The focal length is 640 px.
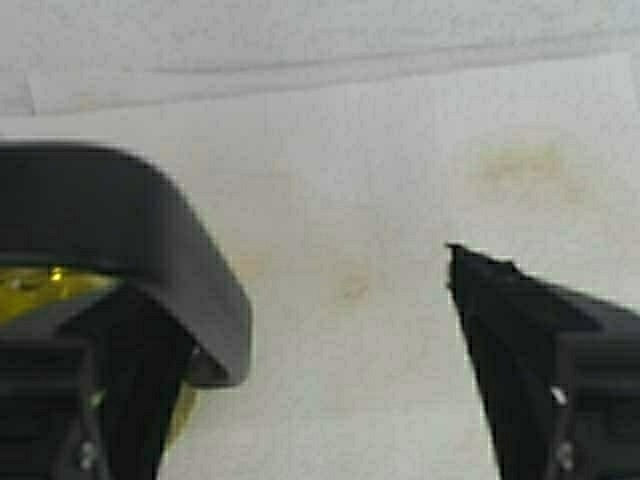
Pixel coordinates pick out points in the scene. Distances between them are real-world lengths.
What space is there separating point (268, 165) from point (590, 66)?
131 millimetres

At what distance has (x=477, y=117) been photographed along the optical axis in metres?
0.245

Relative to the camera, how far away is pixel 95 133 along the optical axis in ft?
0.801

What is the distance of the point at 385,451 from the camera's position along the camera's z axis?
0.205m

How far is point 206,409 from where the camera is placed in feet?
0.694

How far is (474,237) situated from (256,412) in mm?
96

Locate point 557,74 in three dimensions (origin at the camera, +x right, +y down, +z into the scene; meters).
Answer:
(0.081, -0.058, 0.251)

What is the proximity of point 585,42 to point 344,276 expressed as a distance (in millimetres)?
135

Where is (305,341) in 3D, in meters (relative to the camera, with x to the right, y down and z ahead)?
(-0.015, 0.040, 0.218)

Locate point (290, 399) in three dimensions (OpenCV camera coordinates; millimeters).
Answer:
(-20, 58, 212)

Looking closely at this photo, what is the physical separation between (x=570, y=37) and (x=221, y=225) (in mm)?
156

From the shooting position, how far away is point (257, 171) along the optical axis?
23.9 cm

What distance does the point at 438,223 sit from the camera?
0.232 meters

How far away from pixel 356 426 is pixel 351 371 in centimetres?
1.8

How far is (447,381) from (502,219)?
0.061 m

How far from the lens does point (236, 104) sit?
0.247m

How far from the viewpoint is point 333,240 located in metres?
0.232

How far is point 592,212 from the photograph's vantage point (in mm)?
231
